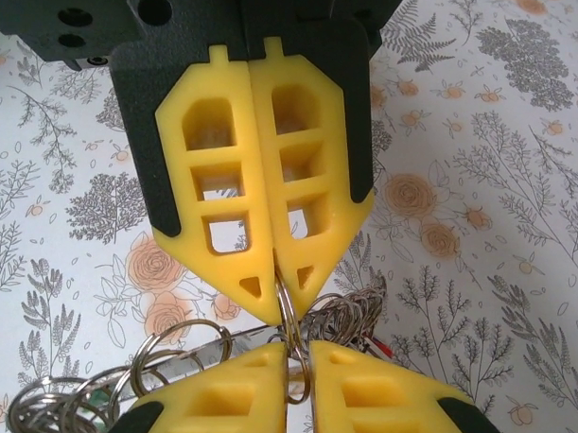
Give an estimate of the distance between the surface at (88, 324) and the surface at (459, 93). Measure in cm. 35.9 cm
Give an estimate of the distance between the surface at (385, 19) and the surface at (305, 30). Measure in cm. 4.7 cm
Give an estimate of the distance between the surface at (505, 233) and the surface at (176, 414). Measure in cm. 28.6 cm
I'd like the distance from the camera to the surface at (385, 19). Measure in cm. 11.2 cm
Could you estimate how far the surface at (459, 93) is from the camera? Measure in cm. 34.3 cm
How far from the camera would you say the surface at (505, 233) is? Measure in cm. 27.8 cm
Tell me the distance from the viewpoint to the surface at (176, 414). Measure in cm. 6.1 cm
